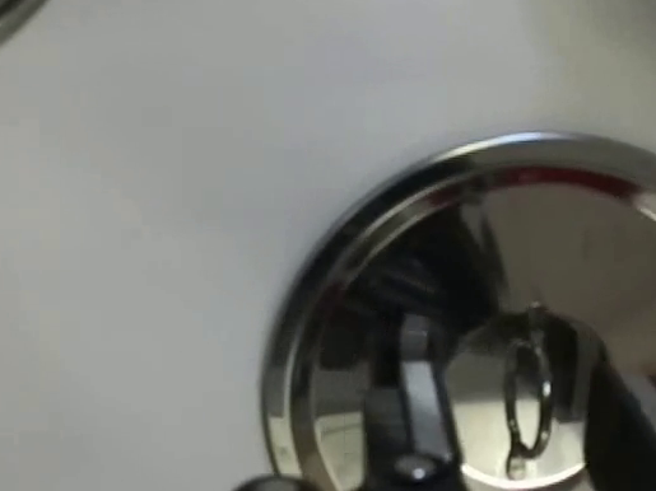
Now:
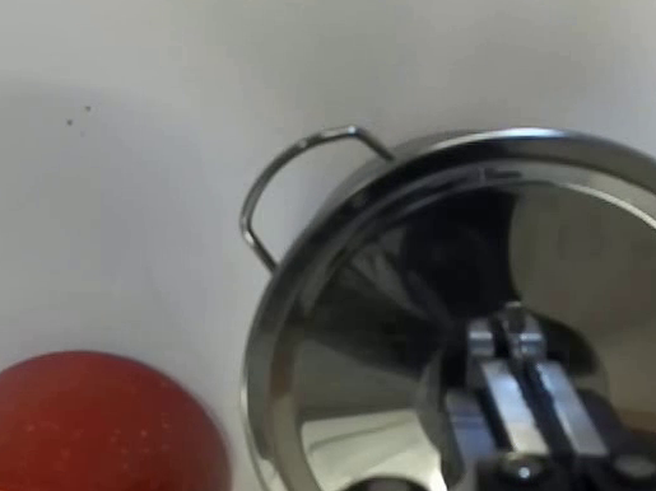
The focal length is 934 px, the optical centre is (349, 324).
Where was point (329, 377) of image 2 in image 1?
moved
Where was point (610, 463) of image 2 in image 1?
on the gripper
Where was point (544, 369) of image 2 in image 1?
moved
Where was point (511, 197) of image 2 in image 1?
moved
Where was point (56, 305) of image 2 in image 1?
out of view
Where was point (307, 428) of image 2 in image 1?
moved
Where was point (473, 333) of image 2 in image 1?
moved
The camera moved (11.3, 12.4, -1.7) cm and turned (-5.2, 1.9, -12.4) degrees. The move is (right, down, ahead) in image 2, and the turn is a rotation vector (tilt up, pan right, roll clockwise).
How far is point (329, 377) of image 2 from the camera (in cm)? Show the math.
Match in image 1: it moved, so can't triangulate
Estimated depth ≈ 19.0 cm
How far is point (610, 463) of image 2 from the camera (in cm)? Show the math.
Match in image 1: it moves with the camera, so can't triangulate
Estimated depth ≈ 13.0 cm
